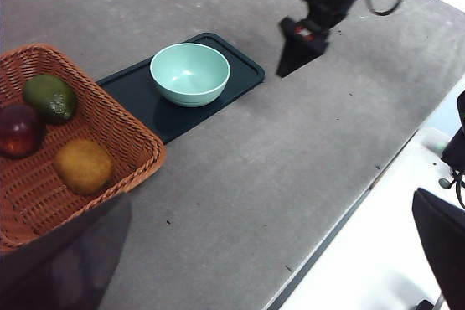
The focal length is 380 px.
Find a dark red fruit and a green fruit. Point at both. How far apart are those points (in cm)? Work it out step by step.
Dark red fruit: pixel (18, 131), depth ≈ 46.0 cm
Green fruit: pixel (49, 96), depth ≈ 50.2 cm
Offset in the image plane ≈ 4.4 cm
Depth offset = 50.2 − 46.0 = 4.2 cm
Straight-line distance = √(offset in the image plane² + depth offset²) = √(4.4² + 4.2²) = 6.1 cm
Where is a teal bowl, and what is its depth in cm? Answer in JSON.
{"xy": [189, 73], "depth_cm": 64.5}
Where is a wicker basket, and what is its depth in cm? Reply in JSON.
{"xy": [125, 127], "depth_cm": 49.7}
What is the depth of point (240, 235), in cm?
48.2
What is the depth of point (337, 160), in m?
0.591
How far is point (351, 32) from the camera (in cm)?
84.8
